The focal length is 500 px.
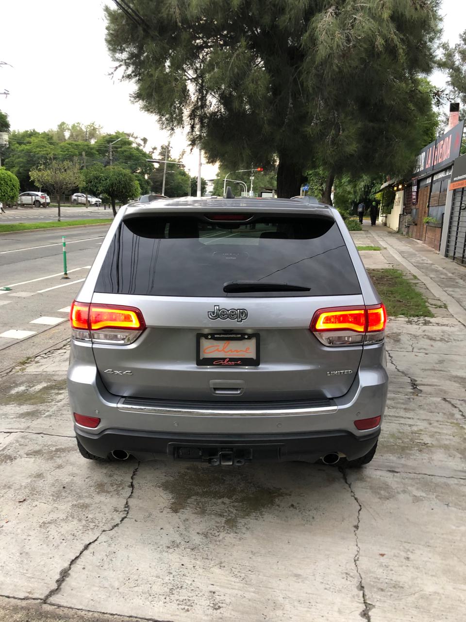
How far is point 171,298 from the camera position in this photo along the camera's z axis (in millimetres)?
2607

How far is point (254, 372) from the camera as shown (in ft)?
8.59

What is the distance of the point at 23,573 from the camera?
2.53 m

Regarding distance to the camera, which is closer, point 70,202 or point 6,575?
point 6,575

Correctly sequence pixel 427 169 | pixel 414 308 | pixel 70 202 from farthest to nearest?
pixel 70 202 → pixel 427 169 → pixel 414 308

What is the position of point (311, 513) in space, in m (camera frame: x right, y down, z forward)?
(0.49, 1.25, 3.09)

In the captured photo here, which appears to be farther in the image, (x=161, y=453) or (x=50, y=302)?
(x=50, y=302)

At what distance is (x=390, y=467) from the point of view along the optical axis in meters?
3.61

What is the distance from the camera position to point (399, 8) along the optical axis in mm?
8203

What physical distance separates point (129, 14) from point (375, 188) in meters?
30.5

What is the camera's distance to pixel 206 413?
2.59 metres

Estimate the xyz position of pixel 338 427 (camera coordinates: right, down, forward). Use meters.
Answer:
(0.57, 0.63, 2.69)

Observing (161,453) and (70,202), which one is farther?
(70,202)

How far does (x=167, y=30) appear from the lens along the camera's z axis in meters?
9.80

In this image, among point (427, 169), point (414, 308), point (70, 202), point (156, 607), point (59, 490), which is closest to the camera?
point (156, 607)

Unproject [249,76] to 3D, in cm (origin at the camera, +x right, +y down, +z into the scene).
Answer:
(30, -416, 886)

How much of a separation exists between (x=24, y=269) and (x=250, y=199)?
450 inches

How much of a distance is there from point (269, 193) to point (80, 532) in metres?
47.6

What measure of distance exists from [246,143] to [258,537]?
8.90 meters

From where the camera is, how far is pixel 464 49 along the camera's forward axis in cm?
4747

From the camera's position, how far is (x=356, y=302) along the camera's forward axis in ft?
8.85

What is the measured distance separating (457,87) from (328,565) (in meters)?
53.9

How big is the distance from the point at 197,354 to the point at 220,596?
1.18 metres
